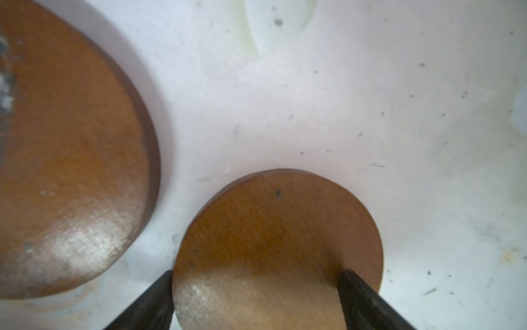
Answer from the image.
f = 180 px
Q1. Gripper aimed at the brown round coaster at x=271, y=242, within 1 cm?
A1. nope

